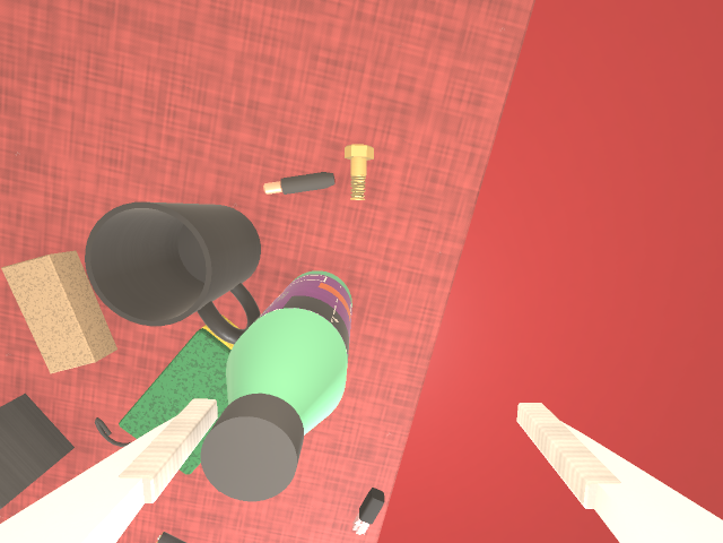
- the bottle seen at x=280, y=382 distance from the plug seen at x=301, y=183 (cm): 16.2
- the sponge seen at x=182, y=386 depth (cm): 24.6
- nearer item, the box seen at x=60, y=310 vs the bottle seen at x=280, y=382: bottle
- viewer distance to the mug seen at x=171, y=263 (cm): 25.0
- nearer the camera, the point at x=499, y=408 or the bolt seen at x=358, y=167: bolt seen at x=358, y=167
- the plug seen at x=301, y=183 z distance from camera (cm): 24.6
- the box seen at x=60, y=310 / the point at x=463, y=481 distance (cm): 155.3
